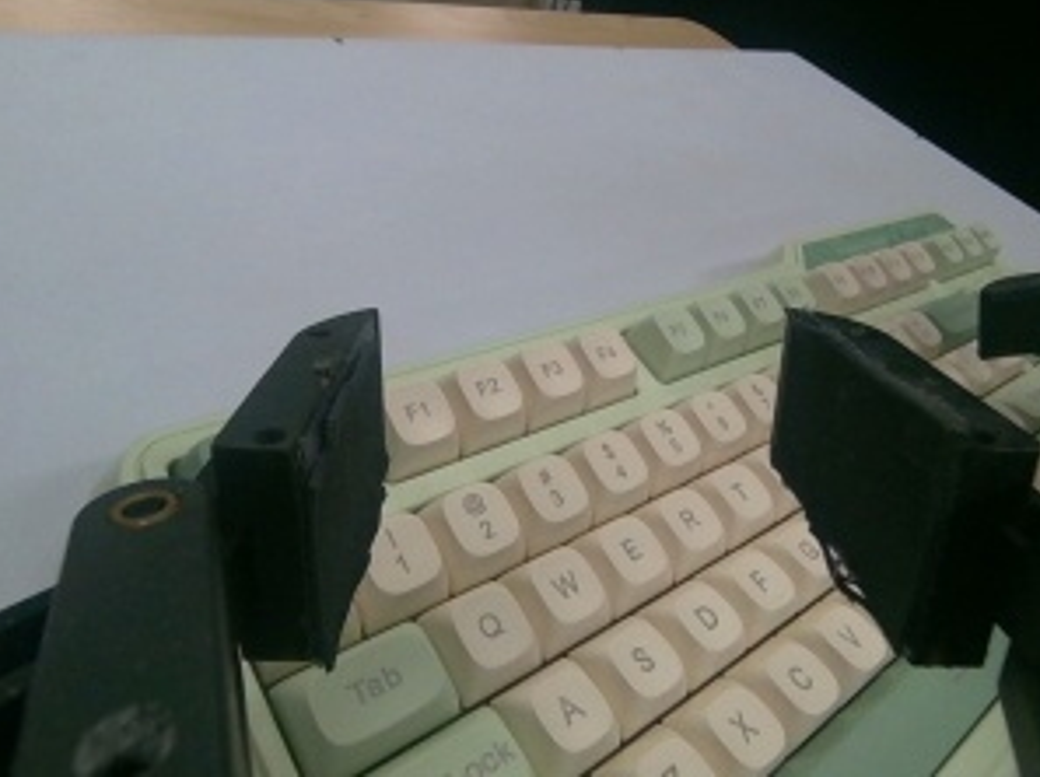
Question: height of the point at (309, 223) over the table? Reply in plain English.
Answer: Relative to the table, the height of the point at (309, 223) is 0.0 inches.

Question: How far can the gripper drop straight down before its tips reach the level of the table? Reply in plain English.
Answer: The fingertips are 3.0 inches off the table.

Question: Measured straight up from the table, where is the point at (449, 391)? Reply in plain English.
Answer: Relative to the table, the height of the point at (449, 391) is 1.4 inches.

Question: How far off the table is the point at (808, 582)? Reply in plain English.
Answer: Measured up from the table, the point at (808, 582) is at 1.1 inches.

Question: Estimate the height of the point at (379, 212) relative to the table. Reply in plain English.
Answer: Measured up from the table, the point at (379, 212) is at 0.0 inches.

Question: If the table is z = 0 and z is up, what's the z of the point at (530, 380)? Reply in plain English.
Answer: Relative to the table, the height of the point at (530, 380) is 1.4 inches.

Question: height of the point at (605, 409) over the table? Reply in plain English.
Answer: Relative to the table, the height of the point at (605, 409) is 1.1 inches.

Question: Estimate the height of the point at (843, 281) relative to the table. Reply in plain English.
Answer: Relative to the table, the height of the point at (843, 281) is 1.5 inches.

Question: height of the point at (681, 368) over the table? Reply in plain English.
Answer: Relative to the table, the height of the point at (681, 368) is 1.2 inches.

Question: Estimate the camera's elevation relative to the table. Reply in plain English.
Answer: The camera is 5.9 inches above the table.

